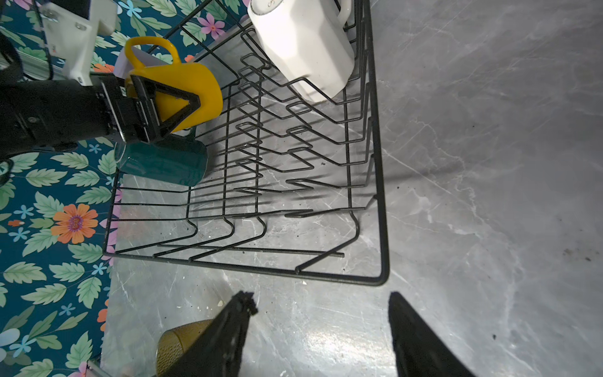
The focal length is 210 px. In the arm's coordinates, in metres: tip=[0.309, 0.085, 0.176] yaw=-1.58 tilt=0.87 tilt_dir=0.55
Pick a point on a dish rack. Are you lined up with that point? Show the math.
Dish rack: at (285, 202)
Where the gripper would land, going straight down: (394, 263)
Gap right in the picture ≈ -0.147 m
Gap up in the picture ≈ 0.074 m
Picture right, in the arm's axes = (cos(yaw), sin(yaw)) = (cos(-1.58), sin(-1.58)) = (-0.009, -1.000)
Picture up, in the arm's axes = (-sin(yaw), cos(yaw)) = (1.000, -0.009)
Move = gap right × picture right + gap up × picture up = -0.147 × (-0.009, -1.000) + 0.074 × (1.000, -0.009) = (0.075, 0.146) m
New position = tip + move = (0.309, 0.085) + (0.075, 0.146) = (0.384, 0.231) m
Distance to move = √(0.075² + 0.146²) = 0.164 m
Lined up (within 0.02 m)? 0.164 ≥ 0.02, so no
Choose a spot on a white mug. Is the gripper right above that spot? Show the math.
White mug: at (304, 42)
Where the gripper would land, going straight down: (394, 263)
Gap right in the picture ≈ -0.036 m
Gap up in the picture ≈ 0.188 m
Picture right, in the arm's axes = (cos(yaw), sin(yaw)) = (cos(-1.58), sin(-1.58)) = (-0.009, -1.000)
Picture up, in the arm's axes = (-sin(yaw), cos(yaw)) = (1.000, -0.009)
Move = gap right × picture right + gap up × picture up = -0.036 × (-0.009, -1.000) + 0.188 × (1.000, -0.009) = (0.188, 0.034) m
New position = tip + move = (0.309, 0.085) + (0.188, 0.034) = (0.497, 0.119) m
Distance to move = √(0.188² + 0.034²) = 0.191 m
Lined up (within 0.02 m)? 0.191 ≥ 0.02, so no
